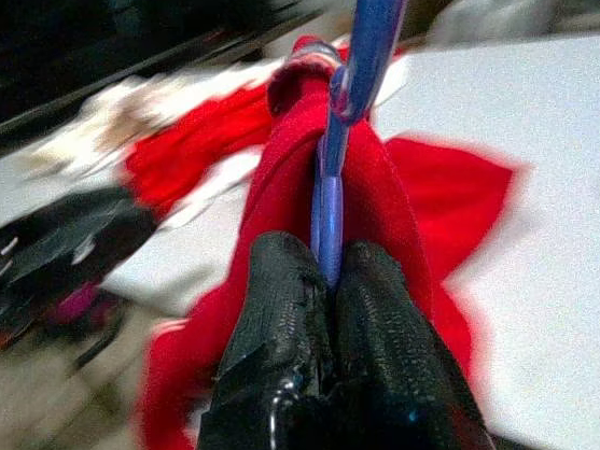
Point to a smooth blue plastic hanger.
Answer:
[358,59]

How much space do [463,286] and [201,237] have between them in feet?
0.831

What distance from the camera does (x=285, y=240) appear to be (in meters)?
0.087

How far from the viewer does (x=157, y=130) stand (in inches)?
28.56

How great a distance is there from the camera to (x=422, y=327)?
6.5cm

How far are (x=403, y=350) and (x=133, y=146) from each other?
0.540 m

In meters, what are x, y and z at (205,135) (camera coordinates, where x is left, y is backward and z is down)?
(0.117, -0.530, -0.110)

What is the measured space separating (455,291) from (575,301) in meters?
0.067

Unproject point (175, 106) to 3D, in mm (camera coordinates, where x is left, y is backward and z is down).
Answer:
(219, -752, -208)

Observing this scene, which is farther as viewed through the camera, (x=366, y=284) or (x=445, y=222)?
(x=445, y=222)

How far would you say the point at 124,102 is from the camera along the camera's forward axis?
2.364 ft

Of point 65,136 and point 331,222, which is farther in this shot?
point 65,136

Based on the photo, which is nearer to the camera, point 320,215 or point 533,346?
point 320,215

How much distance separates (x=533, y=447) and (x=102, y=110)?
745mm

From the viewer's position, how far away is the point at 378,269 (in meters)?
0.079

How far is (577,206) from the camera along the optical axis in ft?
1.080

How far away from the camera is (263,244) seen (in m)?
0.086

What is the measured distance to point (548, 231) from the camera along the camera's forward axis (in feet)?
1.031
